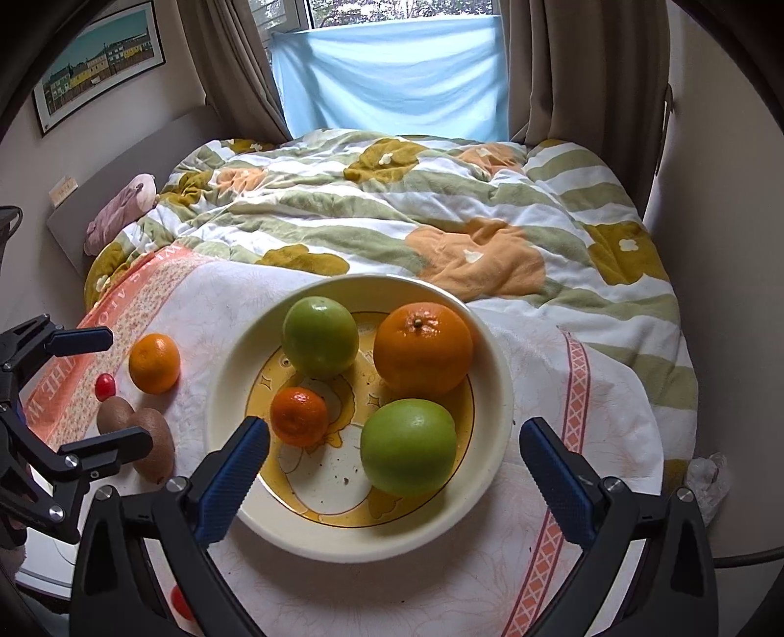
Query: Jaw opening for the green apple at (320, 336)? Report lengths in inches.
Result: 2.0
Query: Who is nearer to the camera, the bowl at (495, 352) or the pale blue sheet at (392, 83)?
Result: bowl
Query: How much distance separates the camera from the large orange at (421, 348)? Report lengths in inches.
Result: 6.3
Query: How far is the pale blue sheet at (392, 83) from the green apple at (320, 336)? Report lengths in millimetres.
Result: 1379
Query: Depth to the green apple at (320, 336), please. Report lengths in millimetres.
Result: 179
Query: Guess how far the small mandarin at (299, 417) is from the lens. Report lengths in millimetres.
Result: 162
